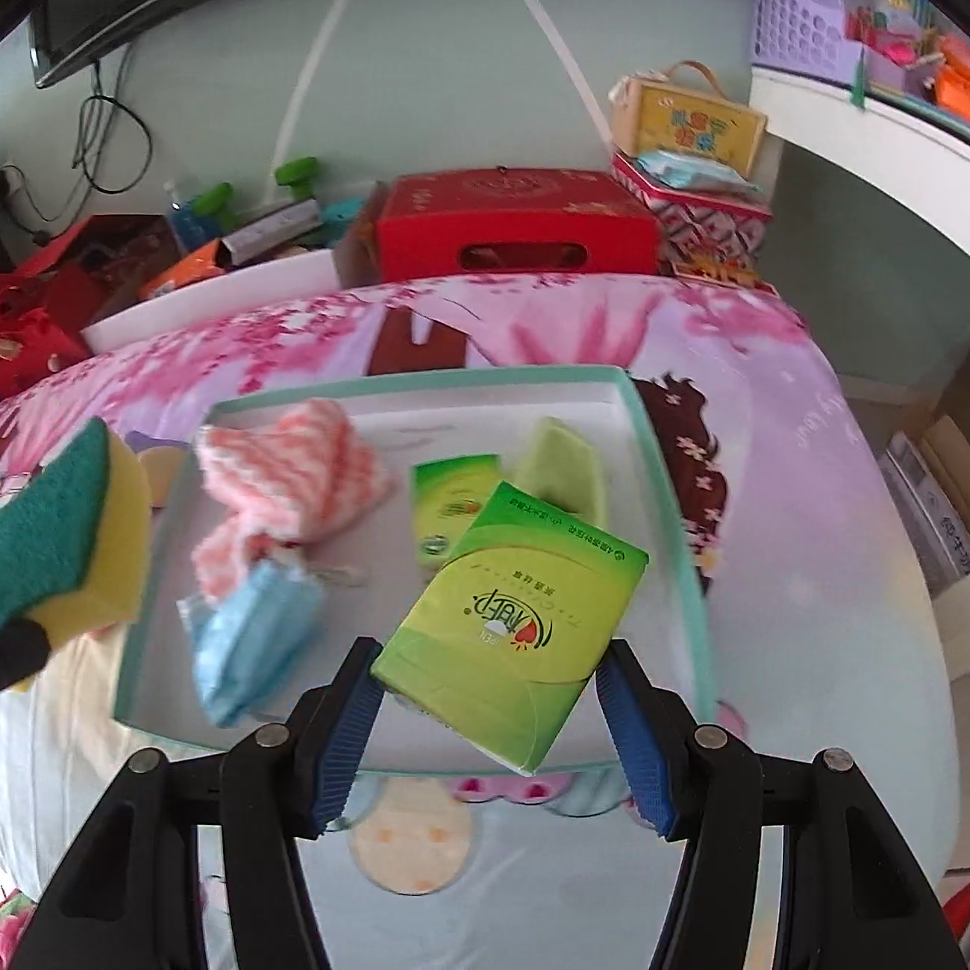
Question: Which statement about distance from the camera is true: the blue face mask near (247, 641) is nearer or the green tissue pack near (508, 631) is nearer?
Answer: The green tissue pack is nearer.

Question: A rope from the camera is just long enough to reach the blue face mask. Would it reach the green tissue pack too?
Answer: Yes.

Question: Does the left side of the frame lie nearer to the pink fluffy towel near (297, 480) than the right side does?
Answer: Yes.

Question: Two claims: the green tissue pack is to the left of the blue face mask, or the green tissue pack is to the right of the blue face mask, from the camera's view. Which direction appears in the false claim: left or right?
Answer: Left.

Question: If paper is unrolled rightward across the image from beyond both, which of the blue face mask or the green tissue pack vanishes under it first?
Answer: The blue face mask.

